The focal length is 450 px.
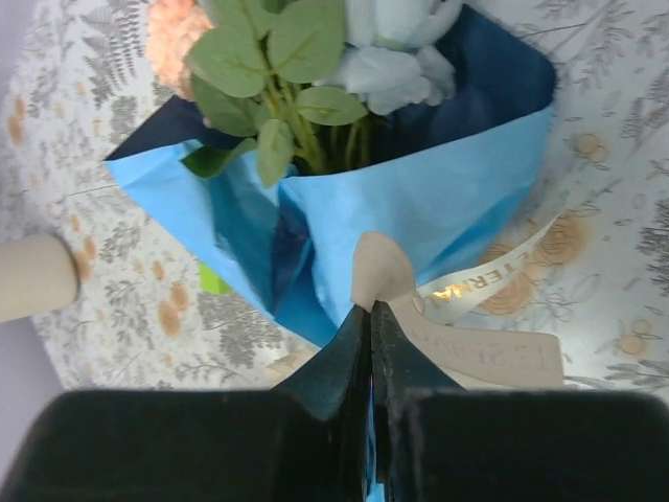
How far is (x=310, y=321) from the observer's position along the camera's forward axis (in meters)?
0.24

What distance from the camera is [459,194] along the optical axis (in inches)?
7.62

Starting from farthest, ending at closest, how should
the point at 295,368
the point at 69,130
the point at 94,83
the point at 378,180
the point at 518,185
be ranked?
1. the point at 69,130
2. the point at 94,83
3. the point at 295,368
4. the point at 518,185
5. the point at 378,180

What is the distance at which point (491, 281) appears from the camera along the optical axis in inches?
9.46

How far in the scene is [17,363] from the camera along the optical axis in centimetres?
80.9

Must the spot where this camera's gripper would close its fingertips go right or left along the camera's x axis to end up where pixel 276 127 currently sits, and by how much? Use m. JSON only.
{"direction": "left", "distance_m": 0.040}

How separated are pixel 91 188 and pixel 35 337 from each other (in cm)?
45.7

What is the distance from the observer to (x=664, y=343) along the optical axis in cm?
21.1

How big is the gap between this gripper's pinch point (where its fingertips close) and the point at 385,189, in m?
0.06

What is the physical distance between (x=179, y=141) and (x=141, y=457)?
9.98 inches

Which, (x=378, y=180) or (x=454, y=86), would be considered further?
(x=454, y=86)

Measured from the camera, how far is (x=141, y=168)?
24.1 centimetres

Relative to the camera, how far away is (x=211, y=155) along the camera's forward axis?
24.9cm

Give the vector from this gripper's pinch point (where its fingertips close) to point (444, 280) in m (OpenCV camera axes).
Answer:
(0.046, -0.004, 0.087)

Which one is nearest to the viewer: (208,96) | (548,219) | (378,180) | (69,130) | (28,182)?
(378,180)

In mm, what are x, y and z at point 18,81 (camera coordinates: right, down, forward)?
(-385, -208, 586)

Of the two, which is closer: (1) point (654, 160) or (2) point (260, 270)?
(1) point (654, 160)

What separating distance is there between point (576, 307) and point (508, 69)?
131 mm

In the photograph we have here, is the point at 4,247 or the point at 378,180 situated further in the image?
the point at 4,247

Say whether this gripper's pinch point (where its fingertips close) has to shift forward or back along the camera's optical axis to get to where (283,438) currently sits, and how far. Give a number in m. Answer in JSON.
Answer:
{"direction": "back", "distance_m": 0.117}

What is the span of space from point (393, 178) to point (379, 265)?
0.04m

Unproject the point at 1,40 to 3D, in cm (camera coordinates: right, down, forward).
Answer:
(-38.3, -24.4, 55.7)

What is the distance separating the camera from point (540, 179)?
232 mm

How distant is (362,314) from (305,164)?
12.8 centimetres

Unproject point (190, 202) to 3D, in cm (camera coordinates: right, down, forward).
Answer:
(-7.3, -2.5, 23.7)

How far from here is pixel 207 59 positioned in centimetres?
22.4

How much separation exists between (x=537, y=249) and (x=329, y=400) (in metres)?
0.20
